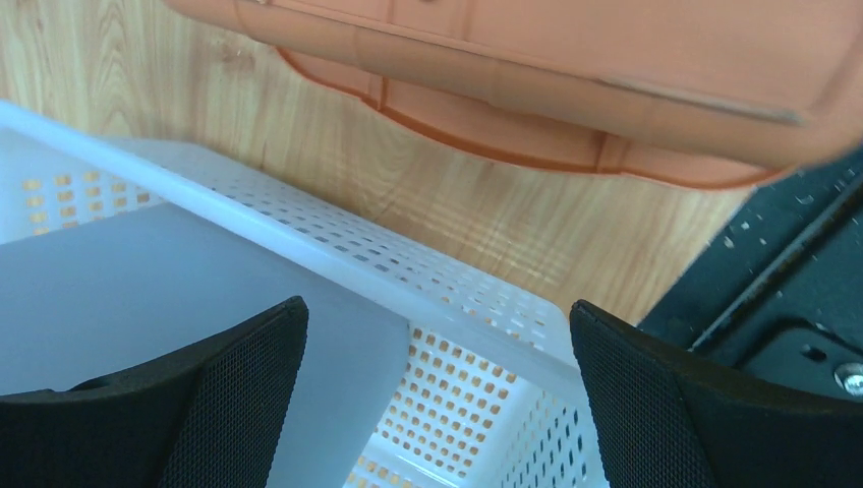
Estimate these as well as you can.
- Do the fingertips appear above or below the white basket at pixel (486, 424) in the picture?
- The fingertips appear above the white basket at pixel (486, 424) in the picture.
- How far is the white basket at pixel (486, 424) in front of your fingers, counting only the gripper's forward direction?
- The white basket at pixel (486, 424) is 0.021 metres ahead.
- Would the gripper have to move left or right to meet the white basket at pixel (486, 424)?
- Right, judging by the image.
